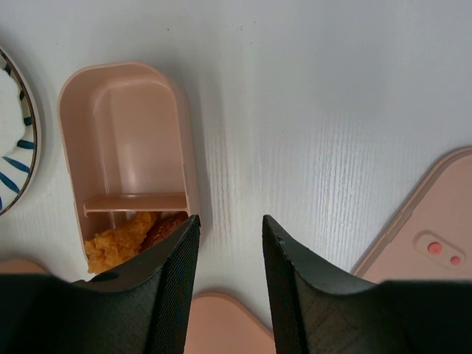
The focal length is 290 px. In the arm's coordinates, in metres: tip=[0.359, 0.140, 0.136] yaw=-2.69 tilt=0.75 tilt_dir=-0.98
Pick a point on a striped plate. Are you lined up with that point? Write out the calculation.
Striped plate: pixel (17, 165)
Going straight down, the gripper lands at: (246, 184)
Gap right in the picture ~ -0.226 m
Gap up in the picture ~ 0.014 m
Picture right, in the arm's axes = (cos(yaw), sin(yaw)) = (cos(-2.69), sin(-2.69)) = (-0.900, -0.436)
Picture up, in the arm's axes = (-sin(yaw), cos(yaw)) = (0.436, -0.900)
Move = gap right * picture right + gap up * picture up = -0.226 * (-0.900, -0.436) + 0.014 * (0.436, -0.900) = (0.210, 0.086) m
Goal = tip + move = (0.359, 0.140) + (0.210, 0.086) = (0.569, 0.226) m
Length of the move = sqrt(0.210**2 + 0.086**2) = 0.227 m
Lined up (within 0.02 m)? 0.227 >= 0.02, so no
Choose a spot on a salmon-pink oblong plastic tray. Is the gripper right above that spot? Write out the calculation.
Salmon-pink oblong plastic tray: pixel (125, 118)
Going straight down, the gripper lands at: (246, 184)
Gap right in the picture ~ -0.111 m
Gap up in the picture ~ 0.059 m
Picture right, in the arm's axes = (cos(yaw), sin(yaw)) = (cos(-2.69), sin(-2.69)) = (-0.900, -0.436)
Picture up, in the arm's axes = (-sin(yaw), cos(yaw)) = (0.436, -0.900)
Move = gap right * picture right + gap up * picture up = -0.111 * (-0.900, -0.436) + 0.059 * (0.436, -0.900) = (0.126, -0.005) m
Goal = tip + move = (0.359, 0.140) + (0.126, -0.005) = (0.485, 0.135) m
Length of the move = sqrt(0.126**2 + (-0.005)**2) = 0.126 m
Lined up (within 0.02 m)? 0.126 >= 0.02, so no
